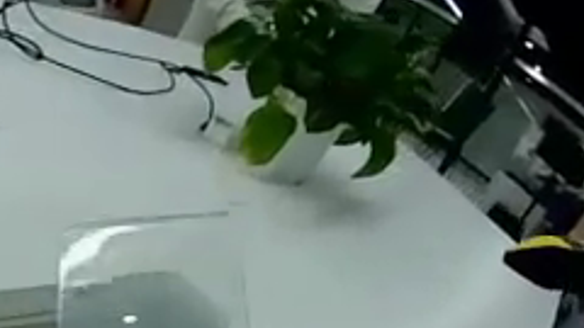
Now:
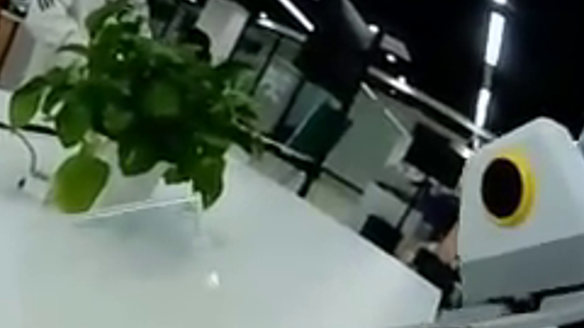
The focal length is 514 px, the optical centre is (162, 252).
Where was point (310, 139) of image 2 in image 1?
[454, 120]
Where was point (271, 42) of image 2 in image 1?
[410, 14]
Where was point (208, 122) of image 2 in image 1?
[390, 91]
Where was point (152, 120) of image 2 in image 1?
[339, 82]
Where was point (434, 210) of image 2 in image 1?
[557, 207]
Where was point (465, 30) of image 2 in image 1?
out of view
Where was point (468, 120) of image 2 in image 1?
out of view
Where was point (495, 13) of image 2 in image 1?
out of view
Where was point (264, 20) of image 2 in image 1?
out of view
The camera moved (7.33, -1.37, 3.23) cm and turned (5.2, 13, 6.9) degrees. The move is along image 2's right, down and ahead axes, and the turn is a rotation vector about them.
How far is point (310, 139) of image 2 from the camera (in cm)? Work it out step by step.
Match in image 1: (454, 120)
Lens distortion: too large to triangulate
Depth by eye ≈ 201.0 cm
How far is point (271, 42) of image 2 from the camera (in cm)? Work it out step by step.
Match in image 1: (410, 14)
Lens distortion: too large to triangulate
Depth by eye ≈ 532.7 cm
